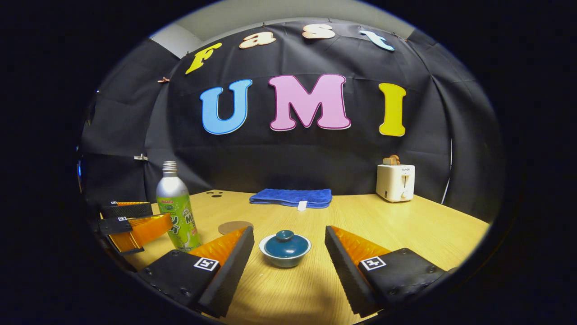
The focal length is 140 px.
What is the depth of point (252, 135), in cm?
67.7
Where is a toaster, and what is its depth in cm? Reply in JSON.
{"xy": [396, 181], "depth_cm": 44.3}
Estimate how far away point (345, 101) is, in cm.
56.0
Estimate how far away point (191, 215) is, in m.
0.203
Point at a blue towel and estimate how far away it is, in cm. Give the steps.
Position in the image: (292, 198)
Opposite edges: (249, 198), (332, 198)
Size in pixels = 332 - 249 = 83 px
True size: about 35.1 cm
Distance from the camera = focal length * true size / size in pixels = 140 * 35.1 / 83 = 59.2 cm
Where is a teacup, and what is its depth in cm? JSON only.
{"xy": [285, 257], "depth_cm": 16.3}
